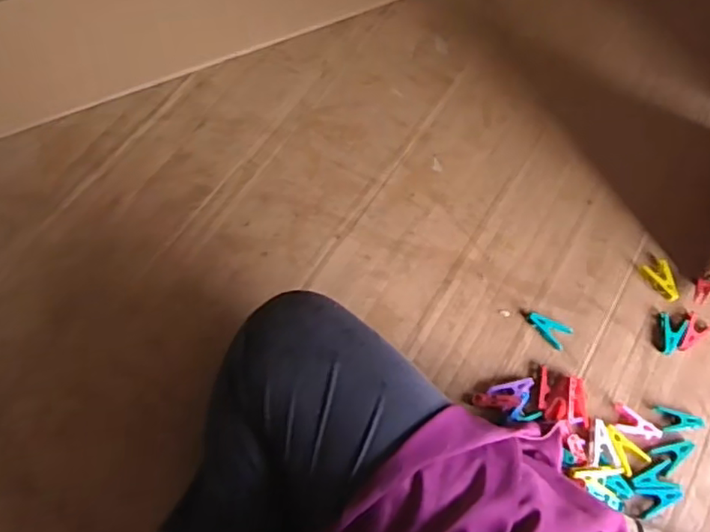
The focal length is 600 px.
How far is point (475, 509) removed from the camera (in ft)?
1.57

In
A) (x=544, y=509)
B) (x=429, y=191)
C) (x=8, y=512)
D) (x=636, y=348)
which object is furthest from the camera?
(x=429, y=191)

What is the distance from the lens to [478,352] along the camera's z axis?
721 mm

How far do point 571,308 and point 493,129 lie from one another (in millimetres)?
278

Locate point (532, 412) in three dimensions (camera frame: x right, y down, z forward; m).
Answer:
(0.198, 0.164, 0.682)

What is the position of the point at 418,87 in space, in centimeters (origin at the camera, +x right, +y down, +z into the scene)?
(9.1, -26.0, 88.5)

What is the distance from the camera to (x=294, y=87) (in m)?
0.88

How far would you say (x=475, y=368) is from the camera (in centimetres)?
71.2

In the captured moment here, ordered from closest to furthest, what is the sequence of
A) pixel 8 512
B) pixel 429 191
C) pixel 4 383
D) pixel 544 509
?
pixel 544 509 < pixel 8 512 < pixel 4 383 < pixel 429 191

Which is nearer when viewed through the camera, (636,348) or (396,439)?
(396,439)

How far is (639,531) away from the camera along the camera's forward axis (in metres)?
0.62

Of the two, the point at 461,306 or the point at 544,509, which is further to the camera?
the point at 461,306

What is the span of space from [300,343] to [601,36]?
693mm

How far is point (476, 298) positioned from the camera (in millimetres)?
750

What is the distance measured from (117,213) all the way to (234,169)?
16.3 cm

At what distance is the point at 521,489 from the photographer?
0.50 metres

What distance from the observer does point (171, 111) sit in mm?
844

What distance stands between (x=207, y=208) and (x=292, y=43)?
305 millimetres

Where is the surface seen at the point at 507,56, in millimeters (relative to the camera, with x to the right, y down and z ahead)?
(227, -313, 914)

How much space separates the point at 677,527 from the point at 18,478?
692 mm

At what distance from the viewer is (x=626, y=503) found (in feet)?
2.11

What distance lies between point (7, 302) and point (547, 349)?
0.65 m

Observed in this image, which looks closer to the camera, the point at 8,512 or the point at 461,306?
the point at 8,512
